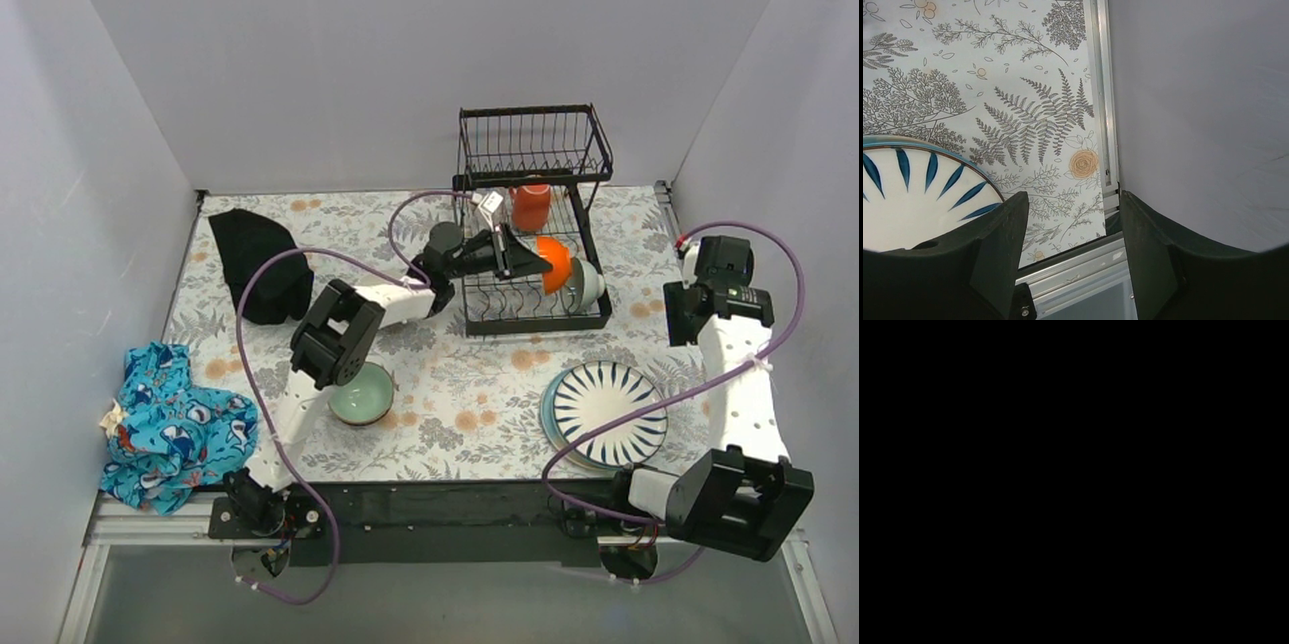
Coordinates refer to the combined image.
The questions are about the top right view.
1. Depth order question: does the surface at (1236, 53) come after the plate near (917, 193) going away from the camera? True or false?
False.
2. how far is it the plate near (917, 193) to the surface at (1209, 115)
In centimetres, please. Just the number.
27.5
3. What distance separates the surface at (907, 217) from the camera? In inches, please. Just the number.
9.8
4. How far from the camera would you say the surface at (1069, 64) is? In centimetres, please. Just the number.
29.0
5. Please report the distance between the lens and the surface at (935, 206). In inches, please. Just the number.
10.1
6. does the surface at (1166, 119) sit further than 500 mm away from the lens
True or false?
False.
